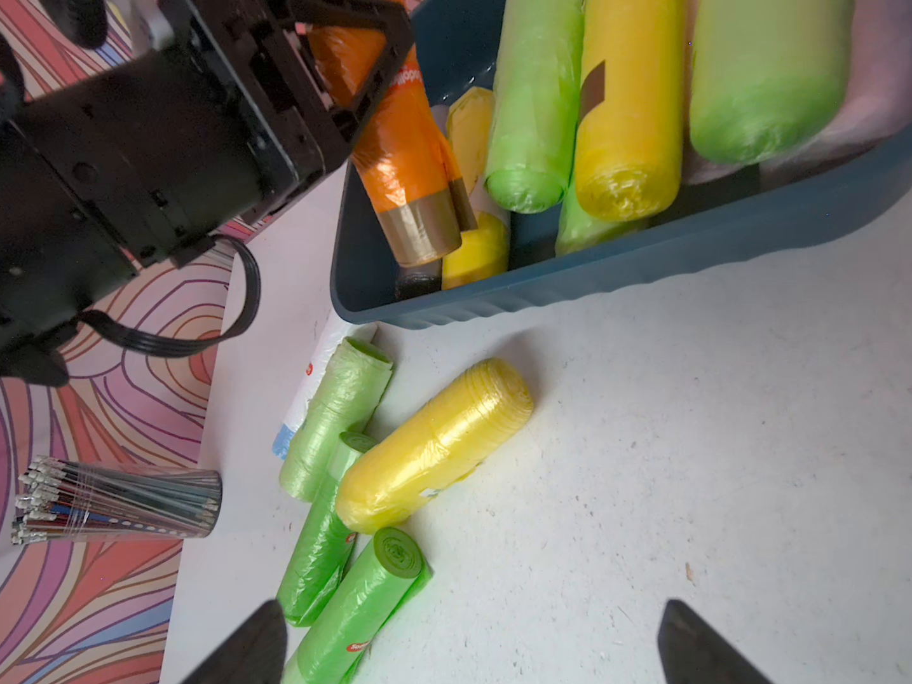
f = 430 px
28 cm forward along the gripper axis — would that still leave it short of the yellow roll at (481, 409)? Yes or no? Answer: No
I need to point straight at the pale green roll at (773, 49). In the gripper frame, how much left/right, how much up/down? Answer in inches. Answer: Right by 4.1 in / up by 4.6 in
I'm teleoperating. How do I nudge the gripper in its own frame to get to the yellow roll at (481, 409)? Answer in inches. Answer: Right by 0.2 in / down by 1.6 in / forward by 6.4 in
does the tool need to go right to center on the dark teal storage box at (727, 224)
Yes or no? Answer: Yes
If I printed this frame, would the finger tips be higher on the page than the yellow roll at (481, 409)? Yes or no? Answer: No
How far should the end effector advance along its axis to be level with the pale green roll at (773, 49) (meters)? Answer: About 0.118 m
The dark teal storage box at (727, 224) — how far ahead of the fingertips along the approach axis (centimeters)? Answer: About 10.3 cm
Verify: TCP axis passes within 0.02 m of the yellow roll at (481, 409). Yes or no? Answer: No
